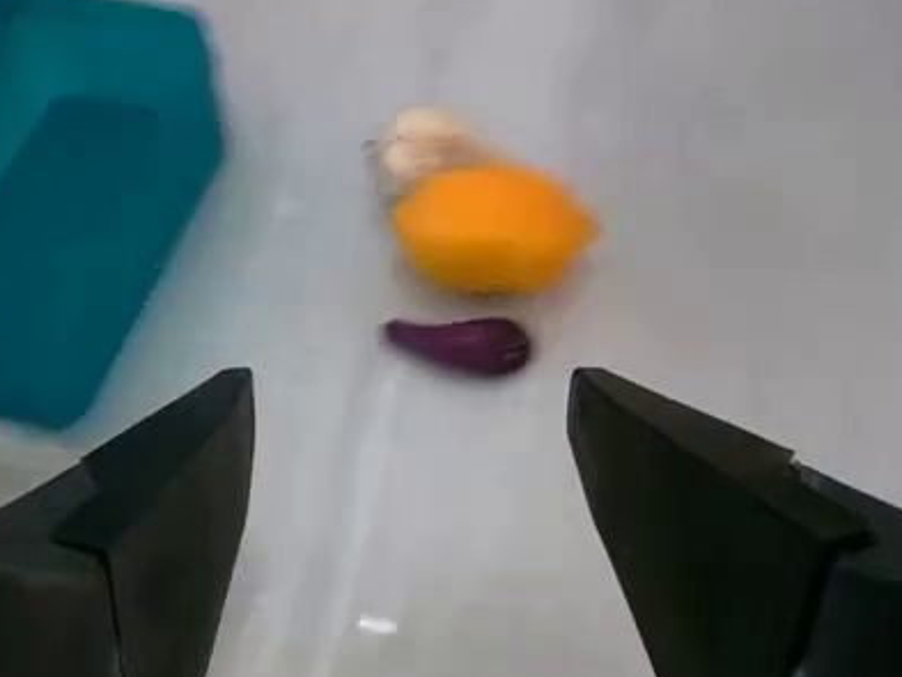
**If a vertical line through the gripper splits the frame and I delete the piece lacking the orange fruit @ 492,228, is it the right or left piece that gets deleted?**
Left

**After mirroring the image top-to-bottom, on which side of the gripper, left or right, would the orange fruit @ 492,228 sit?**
Right

